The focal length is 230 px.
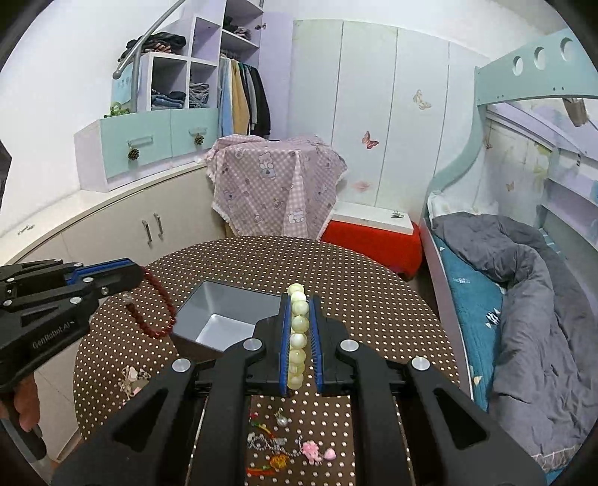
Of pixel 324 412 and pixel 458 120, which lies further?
pixel 458 120

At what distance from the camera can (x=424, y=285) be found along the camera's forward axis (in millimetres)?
1381

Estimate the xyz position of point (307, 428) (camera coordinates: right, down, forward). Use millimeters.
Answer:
(10, 187, 179)

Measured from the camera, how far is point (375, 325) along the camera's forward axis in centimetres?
30.9

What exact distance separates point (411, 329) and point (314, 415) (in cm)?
19.3

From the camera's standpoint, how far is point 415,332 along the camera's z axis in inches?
11.50

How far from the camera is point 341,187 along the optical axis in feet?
5.53

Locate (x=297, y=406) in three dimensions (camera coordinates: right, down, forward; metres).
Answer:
(-0.001, 0.173, 0.202)

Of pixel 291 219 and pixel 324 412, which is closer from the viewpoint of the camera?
pixel 324 412

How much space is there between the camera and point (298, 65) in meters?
1.32

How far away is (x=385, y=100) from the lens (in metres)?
1.29

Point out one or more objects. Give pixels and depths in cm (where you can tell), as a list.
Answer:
- cream bead bracelet (299, 329)
- red stool (374, 239): 141.4 cm
- box (202, 310): 27.7 cm
- bed (523, 299)

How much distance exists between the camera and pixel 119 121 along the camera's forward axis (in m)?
0.59

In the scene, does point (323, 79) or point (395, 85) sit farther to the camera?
point (323, 79)

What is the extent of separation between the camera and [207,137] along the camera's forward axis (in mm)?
1097

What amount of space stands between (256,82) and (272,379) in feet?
5.40

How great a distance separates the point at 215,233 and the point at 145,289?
936mm

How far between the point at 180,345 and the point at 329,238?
4.423 feet
